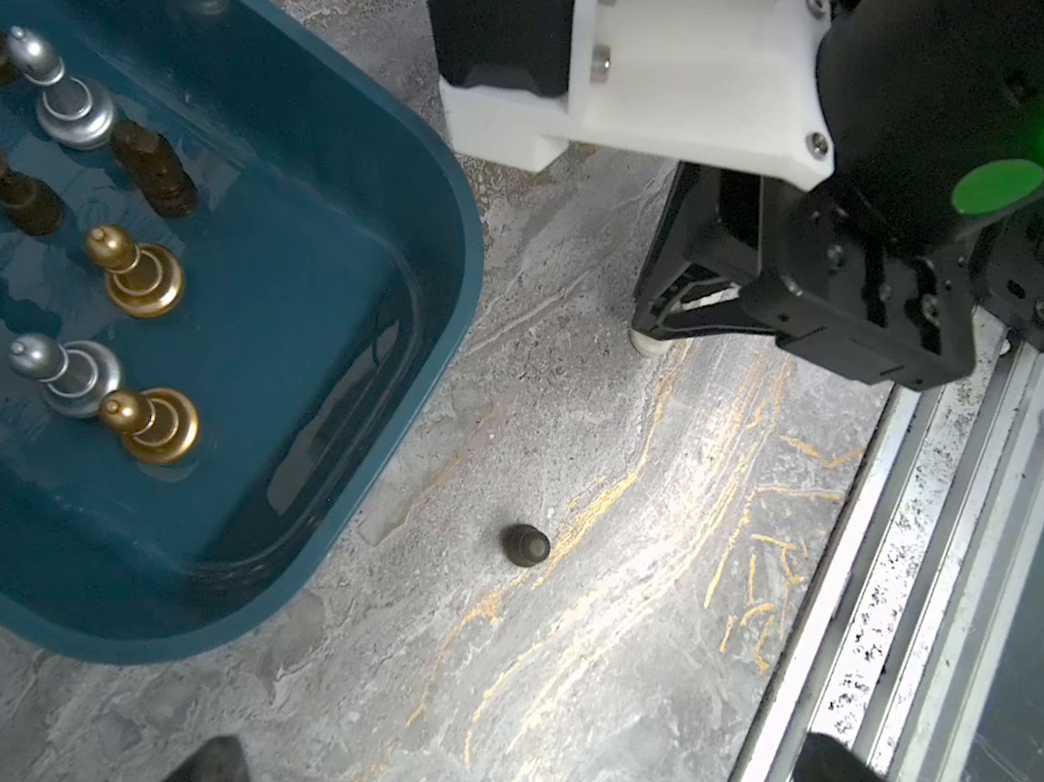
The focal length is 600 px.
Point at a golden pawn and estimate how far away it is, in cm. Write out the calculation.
Pixel: (141, 267)
Endpoints: (117, 305), (144, 242)
Size in the image = sqrt((144 - 117)**2 + (305 - 242)**2) = 69 px
Actual size ~ 2.2 cm
Depth = focal length * actual size / size in the image = 600 * 2.2 / 69 = 19.1 cm
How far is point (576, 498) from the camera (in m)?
0.238
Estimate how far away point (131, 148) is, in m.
0.189
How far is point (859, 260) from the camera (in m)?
0.145
